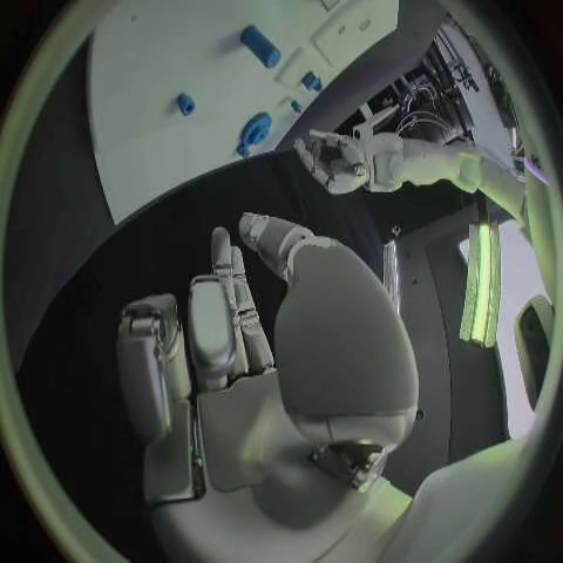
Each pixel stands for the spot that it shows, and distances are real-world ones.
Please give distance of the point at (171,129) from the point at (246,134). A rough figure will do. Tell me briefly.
Estimated: 14cm.
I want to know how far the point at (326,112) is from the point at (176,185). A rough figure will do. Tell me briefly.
It comes to 45cm.
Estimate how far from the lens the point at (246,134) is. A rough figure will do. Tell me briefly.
I'd estimate 22cm.
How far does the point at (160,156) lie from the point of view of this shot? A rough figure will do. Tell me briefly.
The camera is 13cm from the point at (160,156).
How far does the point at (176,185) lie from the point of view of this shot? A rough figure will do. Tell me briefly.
It's 21cm away.
